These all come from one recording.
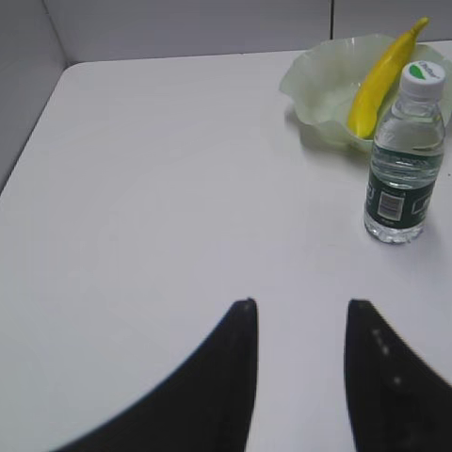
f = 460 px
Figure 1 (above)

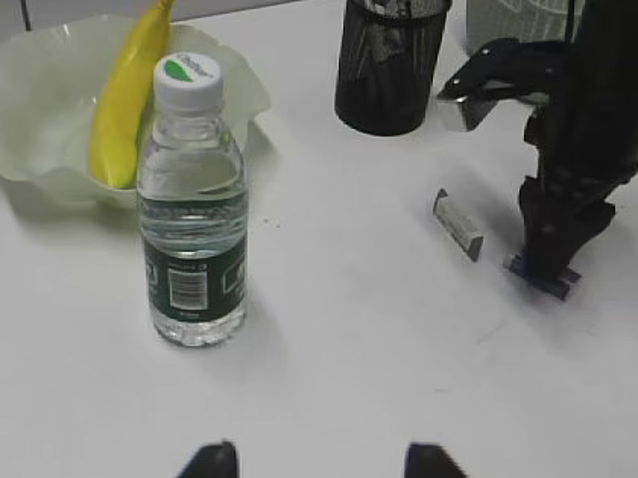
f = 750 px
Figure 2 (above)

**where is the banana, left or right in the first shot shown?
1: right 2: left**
1: right

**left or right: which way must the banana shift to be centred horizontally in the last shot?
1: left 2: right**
2: right

